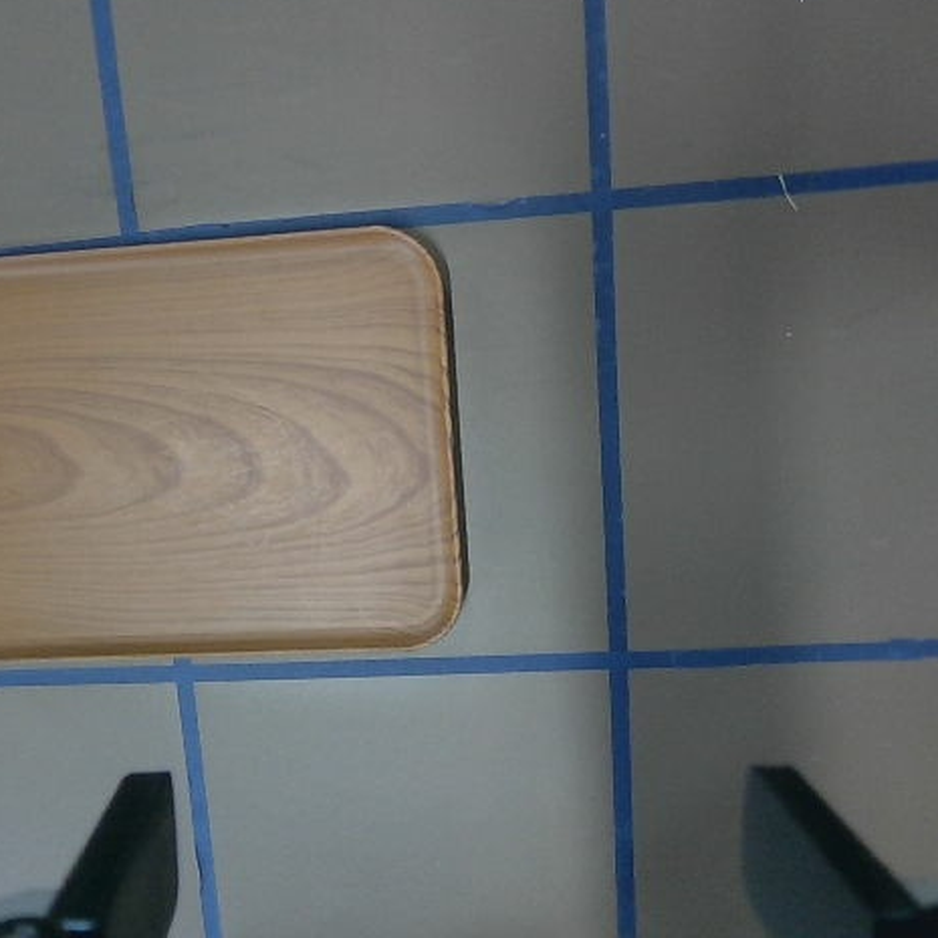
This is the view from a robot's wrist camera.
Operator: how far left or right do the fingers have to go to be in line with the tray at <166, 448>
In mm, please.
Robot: Roughly 130 millimeters to the left for the tray at <166, 448>.
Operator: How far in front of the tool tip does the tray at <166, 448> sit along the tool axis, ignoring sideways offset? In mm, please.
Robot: Approximately 346 millimeters.
